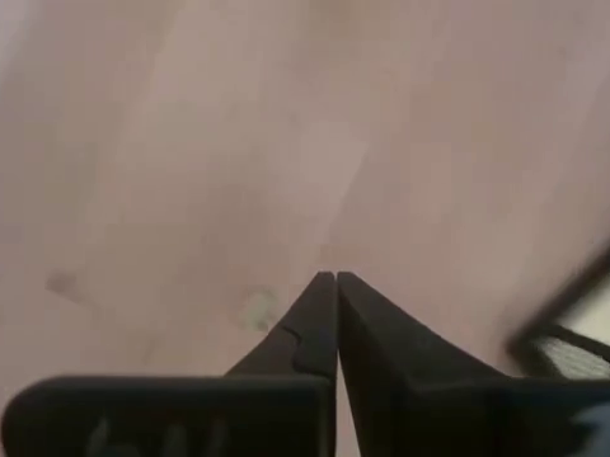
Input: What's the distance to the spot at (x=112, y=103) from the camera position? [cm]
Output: The camera is 15.8 cm from the spot at (x=112, y=103).
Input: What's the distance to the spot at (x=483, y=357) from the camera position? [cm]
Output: The camera is 20.2 cm from the spot at (x=483, y=357).
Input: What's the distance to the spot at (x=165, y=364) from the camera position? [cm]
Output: The camera is 17.0 cm from the spot at (x=165, y=364).
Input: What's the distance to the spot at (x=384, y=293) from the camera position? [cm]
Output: The camera is 18.8 cm from the spot at (x=384, y=293).
